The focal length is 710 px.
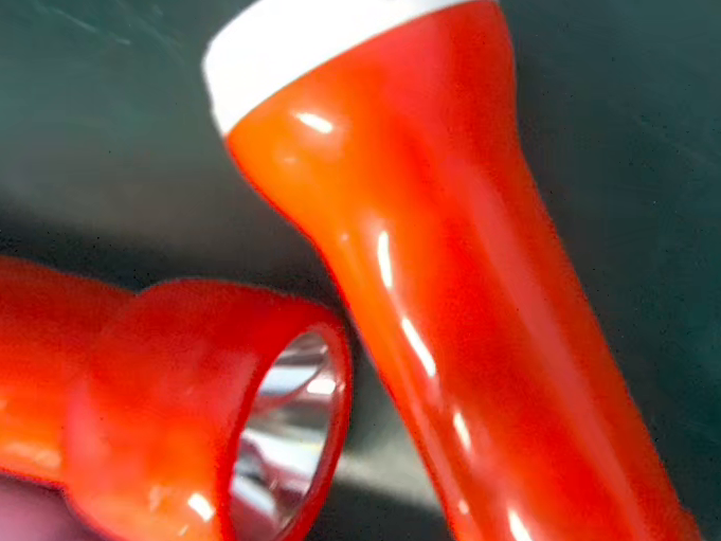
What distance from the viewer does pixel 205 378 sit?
0.363ft

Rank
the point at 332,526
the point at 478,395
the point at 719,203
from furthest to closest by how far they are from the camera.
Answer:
the point at 332,526 → the point at 719,203 → the point at 478,395

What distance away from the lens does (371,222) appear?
0.331ft

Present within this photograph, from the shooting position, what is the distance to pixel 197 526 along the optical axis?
0.109 metres

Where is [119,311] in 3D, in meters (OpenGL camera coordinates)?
(-0.039, -0.006, -0.128)

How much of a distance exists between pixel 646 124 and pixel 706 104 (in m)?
0.011

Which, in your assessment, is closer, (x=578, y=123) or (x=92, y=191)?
(x=578, y=123)

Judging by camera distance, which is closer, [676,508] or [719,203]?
[676,508]

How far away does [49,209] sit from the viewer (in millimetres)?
175

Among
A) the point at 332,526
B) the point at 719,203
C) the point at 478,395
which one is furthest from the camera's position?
the point at 332,526

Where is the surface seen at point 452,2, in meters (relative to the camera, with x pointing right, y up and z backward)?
(0.013, 0.034, -0.095)

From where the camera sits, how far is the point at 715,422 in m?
0.125

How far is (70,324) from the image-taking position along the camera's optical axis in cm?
13.0

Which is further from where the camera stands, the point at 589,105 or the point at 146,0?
the point at 146,0

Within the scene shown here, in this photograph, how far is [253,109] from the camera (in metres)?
0.103

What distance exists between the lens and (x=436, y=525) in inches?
5.75

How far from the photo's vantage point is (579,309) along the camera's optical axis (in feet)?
0.332

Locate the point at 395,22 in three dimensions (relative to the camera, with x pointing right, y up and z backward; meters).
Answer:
(0.005, 0.031, -0.094)

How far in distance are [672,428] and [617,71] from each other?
6.4cm

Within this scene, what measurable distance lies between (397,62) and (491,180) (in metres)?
0.020

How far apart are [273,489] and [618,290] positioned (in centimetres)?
7.2

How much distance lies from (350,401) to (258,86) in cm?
6.9

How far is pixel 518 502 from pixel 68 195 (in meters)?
0.124
